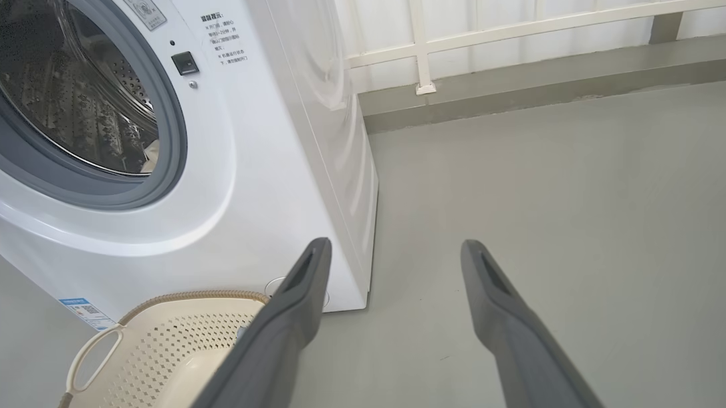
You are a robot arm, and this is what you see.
- Estimate, in the real 3D scene, the distance from the point at (678, 104) to the white railing at (529, 28). (in centimetres) Answer in JSON.
- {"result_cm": 47.2}
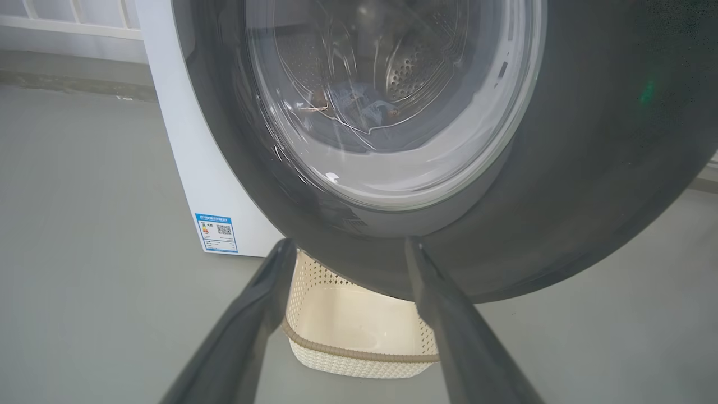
- Estimate, in the real 3D scene, the distance from the point at (178, 279) to the basket at (359, 336). (in centimetres) Answer in JSON.
- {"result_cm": 37.6}
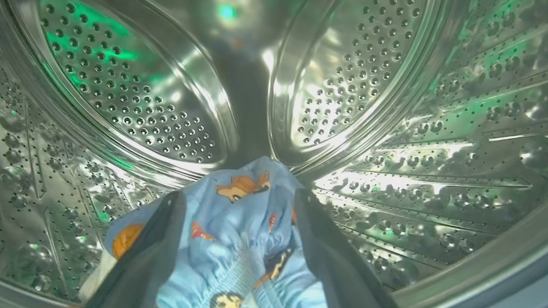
- Estimate, in the real 3D scene, the distance from the clothes at (237, 243) to the point at (316, 150). (in centimetres) Answer in JSON.
- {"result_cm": 28.2}
